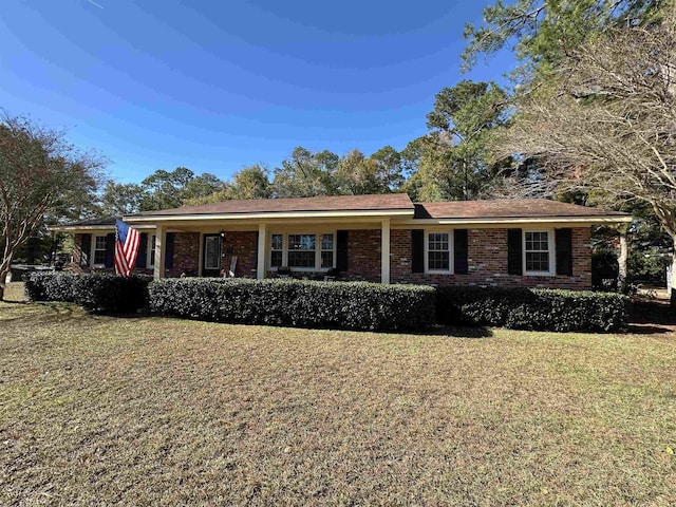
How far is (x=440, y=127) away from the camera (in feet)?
81.3

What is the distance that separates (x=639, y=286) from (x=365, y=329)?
19016 mm

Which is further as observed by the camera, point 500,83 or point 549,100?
point 500,83

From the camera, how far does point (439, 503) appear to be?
7.28 ft

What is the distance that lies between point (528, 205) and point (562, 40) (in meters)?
4.97

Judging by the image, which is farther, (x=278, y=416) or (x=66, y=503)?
(x=278, y=416)

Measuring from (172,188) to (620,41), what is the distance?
153 ft

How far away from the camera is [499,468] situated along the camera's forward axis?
2.60m

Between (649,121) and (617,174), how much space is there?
157cm

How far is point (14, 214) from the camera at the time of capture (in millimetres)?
12125

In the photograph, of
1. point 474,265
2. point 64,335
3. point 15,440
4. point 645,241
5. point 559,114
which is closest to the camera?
point 15,440

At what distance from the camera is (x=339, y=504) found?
7.20 ft

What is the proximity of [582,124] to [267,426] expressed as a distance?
32.0ft

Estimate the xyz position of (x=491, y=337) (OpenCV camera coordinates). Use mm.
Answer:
(3293, 1799, 7066)

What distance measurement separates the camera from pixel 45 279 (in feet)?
35.0

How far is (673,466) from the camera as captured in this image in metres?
2.65

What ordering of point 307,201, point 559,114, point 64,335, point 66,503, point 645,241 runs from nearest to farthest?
point 66,503, point 64,335, point 559,114, point 307,201, point 645,241

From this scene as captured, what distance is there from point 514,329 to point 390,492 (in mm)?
6914

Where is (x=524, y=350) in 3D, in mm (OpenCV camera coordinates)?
(3451, 1789, 6105)

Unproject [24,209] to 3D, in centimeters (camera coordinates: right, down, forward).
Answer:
(-1084, -152, 1141)

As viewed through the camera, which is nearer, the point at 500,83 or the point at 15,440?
the point at 15,440

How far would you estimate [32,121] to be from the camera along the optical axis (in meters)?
11.4

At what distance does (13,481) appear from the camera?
235 centimetres
